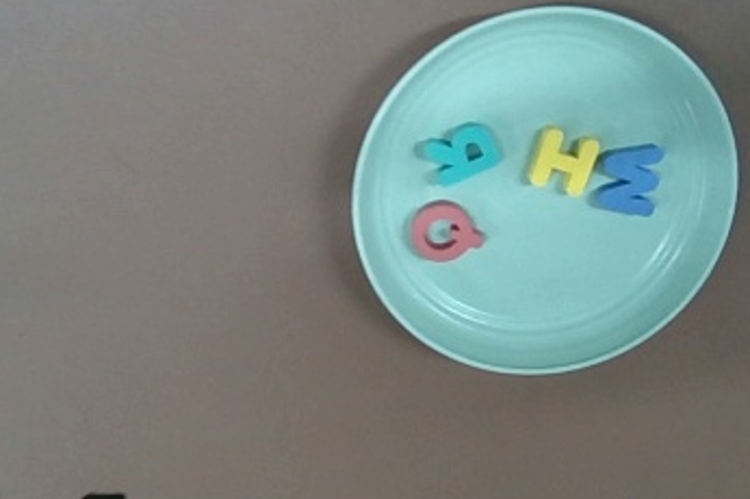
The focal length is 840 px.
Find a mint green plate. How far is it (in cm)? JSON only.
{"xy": [571, 280], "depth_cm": 47.2}
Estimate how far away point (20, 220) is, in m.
0.434
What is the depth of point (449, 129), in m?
0.435
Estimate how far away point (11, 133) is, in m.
0.418
